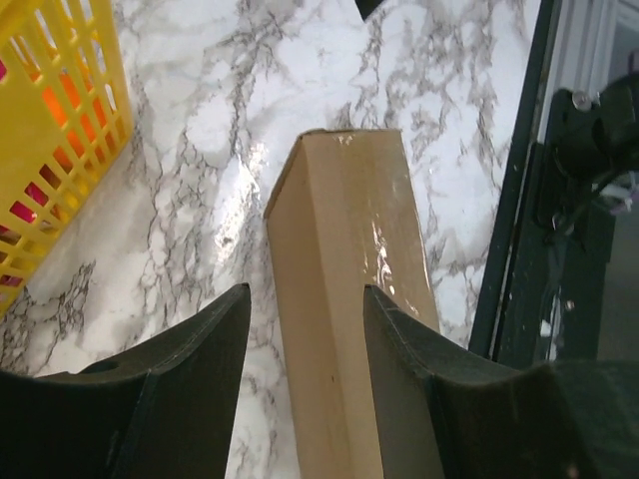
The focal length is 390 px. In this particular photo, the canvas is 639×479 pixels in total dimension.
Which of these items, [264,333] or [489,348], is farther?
[489,348]

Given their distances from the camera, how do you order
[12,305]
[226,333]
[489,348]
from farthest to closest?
1. [489,348]
2. [12,305]
3. [226,333]

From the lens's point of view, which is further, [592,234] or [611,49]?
[611,49]

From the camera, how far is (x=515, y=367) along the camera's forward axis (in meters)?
0.42

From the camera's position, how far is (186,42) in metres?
0.41

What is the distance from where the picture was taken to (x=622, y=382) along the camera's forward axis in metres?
0.03

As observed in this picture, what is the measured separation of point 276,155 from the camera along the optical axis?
0.41 meters

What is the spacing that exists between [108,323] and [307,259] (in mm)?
215

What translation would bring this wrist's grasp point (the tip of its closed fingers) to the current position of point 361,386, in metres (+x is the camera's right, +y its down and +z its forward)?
(0.026, 0.052, 0.046)

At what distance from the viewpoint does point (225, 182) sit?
39.1 centimetres

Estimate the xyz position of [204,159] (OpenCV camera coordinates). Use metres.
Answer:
(-0.118, -0.085, 0.391)

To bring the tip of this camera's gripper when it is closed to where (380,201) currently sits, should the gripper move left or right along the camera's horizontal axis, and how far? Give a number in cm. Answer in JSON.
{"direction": "right", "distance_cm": 3.9}

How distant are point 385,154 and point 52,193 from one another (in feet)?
0.79

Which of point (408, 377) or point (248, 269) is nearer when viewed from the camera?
point (408, 377)

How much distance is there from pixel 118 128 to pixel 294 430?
1.020 feet

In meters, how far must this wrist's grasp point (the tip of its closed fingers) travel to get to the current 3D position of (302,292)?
0.11

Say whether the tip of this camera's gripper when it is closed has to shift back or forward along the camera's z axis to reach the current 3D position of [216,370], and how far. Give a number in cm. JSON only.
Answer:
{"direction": "back", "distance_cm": 4.9}

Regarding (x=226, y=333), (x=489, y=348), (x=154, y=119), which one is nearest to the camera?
(x=226, y=333)

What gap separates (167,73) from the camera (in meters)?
0.40

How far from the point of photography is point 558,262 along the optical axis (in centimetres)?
46.2

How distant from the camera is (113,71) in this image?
0.894 feet

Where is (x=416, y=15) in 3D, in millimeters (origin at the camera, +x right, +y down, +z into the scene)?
(120, -290, 490)

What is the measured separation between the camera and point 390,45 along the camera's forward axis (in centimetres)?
47.2

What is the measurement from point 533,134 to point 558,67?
0.385 ft

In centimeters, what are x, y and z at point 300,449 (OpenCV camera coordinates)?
(-1.9, 18.0, 34.1)

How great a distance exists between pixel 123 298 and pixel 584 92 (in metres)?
0.61

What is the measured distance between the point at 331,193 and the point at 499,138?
14.10 inches
